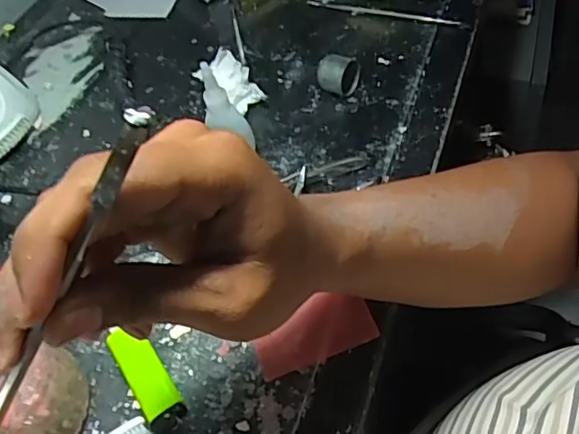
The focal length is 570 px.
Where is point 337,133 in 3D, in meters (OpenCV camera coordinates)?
(0.041, -0.068, 0.462)

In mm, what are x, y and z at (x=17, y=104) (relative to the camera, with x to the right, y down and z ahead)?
(-227, -95, 508)

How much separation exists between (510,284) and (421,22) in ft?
0.925

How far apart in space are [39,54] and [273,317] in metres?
0.491

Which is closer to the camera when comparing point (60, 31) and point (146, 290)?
point (146, 290)

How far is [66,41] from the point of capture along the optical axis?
0.602m

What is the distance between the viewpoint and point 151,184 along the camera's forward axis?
0.187 metres

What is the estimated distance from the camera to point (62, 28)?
0.610 meters

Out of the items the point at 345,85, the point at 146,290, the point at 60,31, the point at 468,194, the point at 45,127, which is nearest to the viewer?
the point at 146,290

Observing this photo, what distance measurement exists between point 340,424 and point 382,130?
0.769 feet

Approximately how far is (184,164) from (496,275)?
236 mm

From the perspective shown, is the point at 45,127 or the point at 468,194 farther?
the point at 45,127

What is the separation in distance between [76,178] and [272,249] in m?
0.074

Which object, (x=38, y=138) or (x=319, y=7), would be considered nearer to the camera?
(x=38, y=138)

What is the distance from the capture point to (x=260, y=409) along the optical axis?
33.8cm

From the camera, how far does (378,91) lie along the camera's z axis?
1.596 feet

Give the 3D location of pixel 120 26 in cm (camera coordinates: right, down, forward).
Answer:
(-17.3, -19.9, 61.6)

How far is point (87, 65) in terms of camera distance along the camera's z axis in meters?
0.581

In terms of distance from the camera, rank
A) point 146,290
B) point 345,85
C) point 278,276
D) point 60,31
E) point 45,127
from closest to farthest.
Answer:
point 146,290 → point 278,276 → point 345,85 → point 45,127 → point 60,31

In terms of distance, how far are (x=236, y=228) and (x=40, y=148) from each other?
36.4 cm

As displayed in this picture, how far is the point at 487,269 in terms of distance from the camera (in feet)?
1.124

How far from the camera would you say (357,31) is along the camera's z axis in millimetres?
544

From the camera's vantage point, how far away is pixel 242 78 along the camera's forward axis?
19.16 inches
